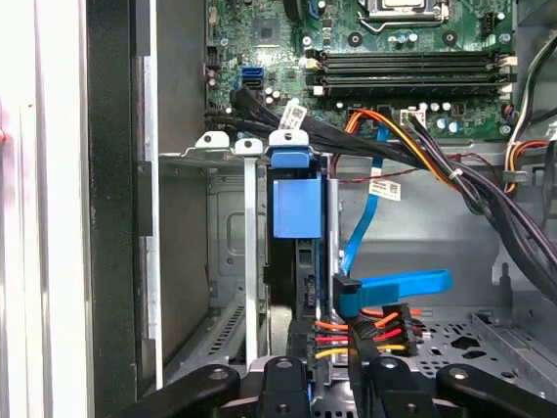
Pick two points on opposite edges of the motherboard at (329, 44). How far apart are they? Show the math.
Real size ≈ 24.5 cm
Opposite edges: (207, 44), (512, 44)
Size in the image = 512 - 207 = 305 px
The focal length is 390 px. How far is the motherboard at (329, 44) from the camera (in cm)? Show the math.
Distance from the camera = focal length · real size / size in the image = 390 · 24.5 / 305 = 31.3 cm
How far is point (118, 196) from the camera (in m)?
0.159
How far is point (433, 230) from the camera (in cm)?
33.0
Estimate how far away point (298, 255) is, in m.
0.180
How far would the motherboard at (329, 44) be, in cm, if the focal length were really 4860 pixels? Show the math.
Distance from the camera = focal length · real size / size in the image = 4860 · 24.5 / 305 = 390.4 cm
